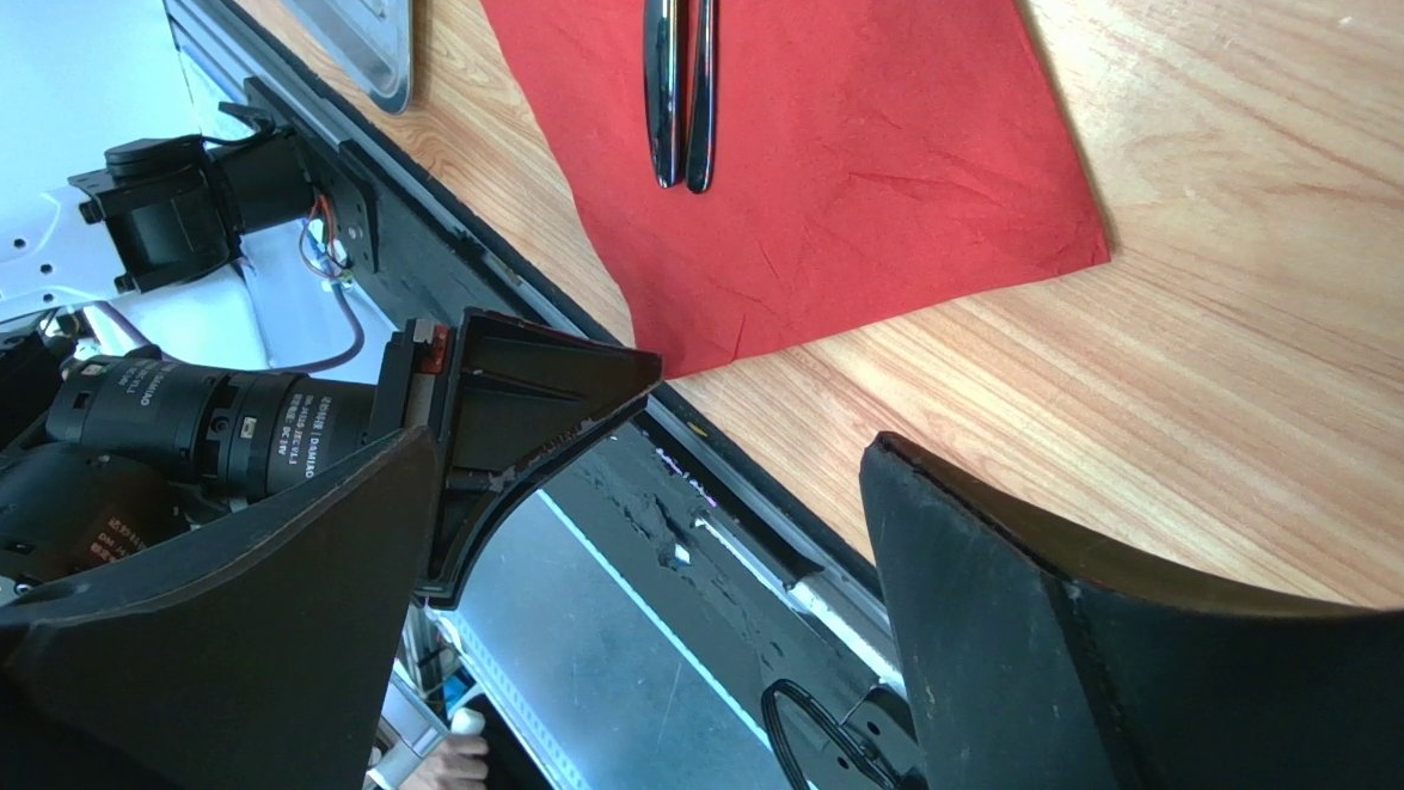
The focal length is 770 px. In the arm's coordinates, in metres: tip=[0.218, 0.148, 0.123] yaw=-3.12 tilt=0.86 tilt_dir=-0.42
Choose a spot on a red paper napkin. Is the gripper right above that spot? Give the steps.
Red paper napkin: pixel (899, 200)
Where the gripper would land: (943, 269)
Gap right in the picture ~ -0.016 m
Gap up in the picture ~ 0.016 m
Picture right, in the arm's axes = (cos(yaw), sin(yaw)) = (cos(-3.12), sin(-3.12)) = (-1.000, -0.022)
Picture up, in the arm's axes = (-sin(yaw), cos(yaw)) = (0.022, -1.000)
Move = gap right * picture right + gap up * picture up = -0.016 * (-1.000, -0.022) + 0.016 * (0.022, -1.000) = (0.016, -0.016) m
New position = tip + move = (0.218, 0.148) + (0.016, -0.016) = (0.234, 0.132) m
Distance to move = sqrt(0.016**2 + (-0.016)**2) = 0.023 m
Lined up (within 0.02 m)? 0.023 >= 0.02, so no
